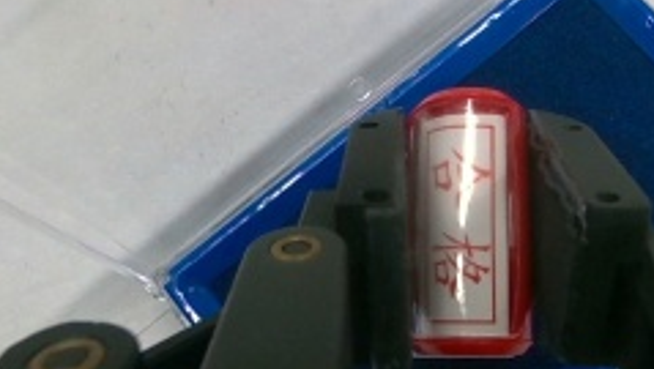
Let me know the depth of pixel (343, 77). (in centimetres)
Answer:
approximately 16.5 centimetres
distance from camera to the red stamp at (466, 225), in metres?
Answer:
approximately 0.099 metres
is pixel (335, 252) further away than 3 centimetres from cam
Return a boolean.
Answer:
true
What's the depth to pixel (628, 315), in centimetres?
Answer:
approximately 7.8 centimetres
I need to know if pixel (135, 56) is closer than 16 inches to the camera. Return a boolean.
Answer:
true
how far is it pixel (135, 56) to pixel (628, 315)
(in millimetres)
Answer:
approximately 149 millimetres
